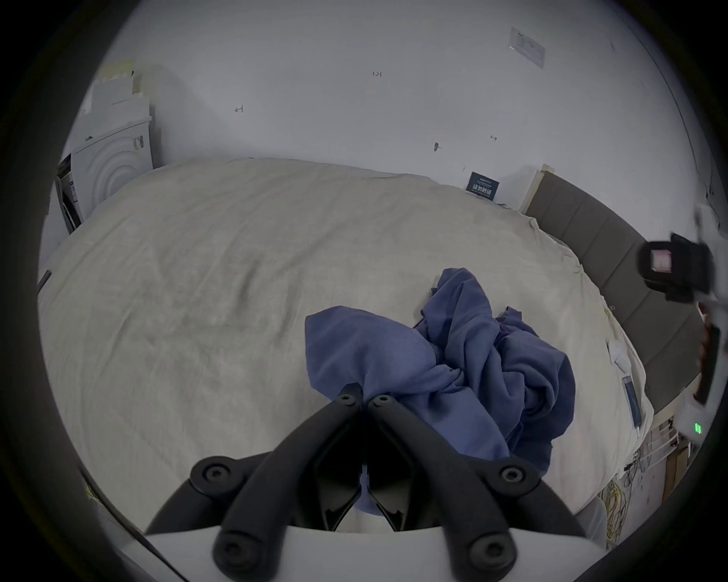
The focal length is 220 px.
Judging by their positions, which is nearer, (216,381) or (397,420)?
(397,420)

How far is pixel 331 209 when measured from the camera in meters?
0.451

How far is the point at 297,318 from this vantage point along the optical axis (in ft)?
0.798

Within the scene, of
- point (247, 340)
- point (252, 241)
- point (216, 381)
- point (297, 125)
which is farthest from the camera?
point (297, 125)

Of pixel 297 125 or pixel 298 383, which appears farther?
pixel 297 125

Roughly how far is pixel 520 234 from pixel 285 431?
829 millimetres

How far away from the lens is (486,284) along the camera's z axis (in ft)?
1.185

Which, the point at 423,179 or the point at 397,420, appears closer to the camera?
the point at 397,420

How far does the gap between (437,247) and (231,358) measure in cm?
39.7

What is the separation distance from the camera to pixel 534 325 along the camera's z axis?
0.310 m

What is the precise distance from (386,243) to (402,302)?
0.467 ft

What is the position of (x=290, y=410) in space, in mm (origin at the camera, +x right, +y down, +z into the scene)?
(-68, 109, 171)

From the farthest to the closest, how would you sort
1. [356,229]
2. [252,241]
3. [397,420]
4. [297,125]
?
[297,125], [356,229], [252,241], [397,420]

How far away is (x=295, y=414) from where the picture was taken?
0.170m

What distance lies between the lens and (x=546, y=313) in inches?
13.29

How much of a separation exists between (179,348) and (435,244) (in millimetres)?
459

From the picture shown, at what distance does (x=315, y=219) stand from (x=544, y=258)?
0.681 metres

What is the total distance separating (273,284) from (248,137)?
1.019m

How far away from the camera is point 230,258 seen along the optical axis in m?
0.285

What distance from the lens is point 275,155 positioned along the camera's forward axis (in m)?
0.862

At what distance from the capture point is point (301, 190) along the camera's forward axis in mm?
515

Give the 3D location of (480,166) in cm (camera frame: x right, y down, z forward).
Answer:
(58.6, -63.1, 86.2)

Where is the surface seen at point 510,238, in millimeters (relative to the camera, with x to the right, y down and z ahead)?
(459, -169, 562)
